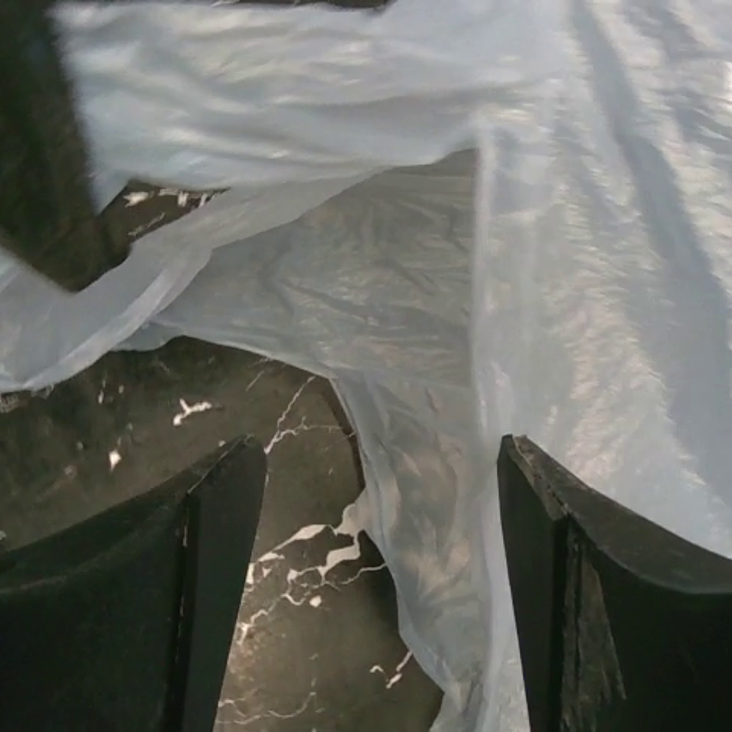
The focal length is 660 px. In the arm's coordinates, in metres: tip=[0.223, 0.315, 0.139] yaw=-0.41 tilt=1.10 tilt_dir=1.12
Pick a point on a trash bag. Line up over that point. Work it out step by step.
Trash bag: at (636, 229)
Going straight down, the gripper lands at: (365, 482)
Gap right in the picture ≈ 0.089 m
Gap up in the picture ≈ 0.079 m
Picture right, in the arm's axes = (cos(yaw), sin(yaw)) = (cos(-0.41), sin(-0.41)) = (0.917, -0.399)
Picture up, in the arm's axes = (-sin(yaw), cos(yaw)) = (0.399, 0.917)
Move = gap right × picture right + gap up × picture up = 0.089 × (0.917, -0.399) + 0.079 × (0.399, 0.917) = (0.113, 0.037) m
New position = tip + move = (0.223, 0.315) + (0.113, 0.037) = (0.336, 0.352) m
Length of the move = √(0.113² + 0.037²) = 0.119 m
Lined up before the move (within 0.02 m)? 0.119 ≥ 0.02, so no
